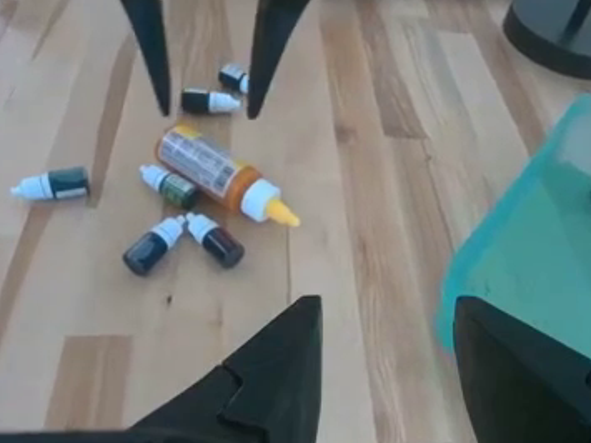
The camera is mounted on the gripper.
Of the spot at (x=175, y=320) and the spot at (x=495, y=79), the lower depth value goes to the spot at (x=175, y=320).
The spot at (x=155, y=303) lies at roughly 34.5 cm from the camera.
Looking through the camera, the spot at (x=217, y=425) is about 6.0 cm away.
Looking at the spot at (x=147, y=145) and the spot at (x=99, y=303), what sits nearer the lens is the spot at (x=99, y=303).
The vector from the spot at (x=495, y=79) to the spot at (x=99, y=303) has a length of 43.2 cm.
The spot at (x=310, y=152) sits 44.7 cm from the camera.
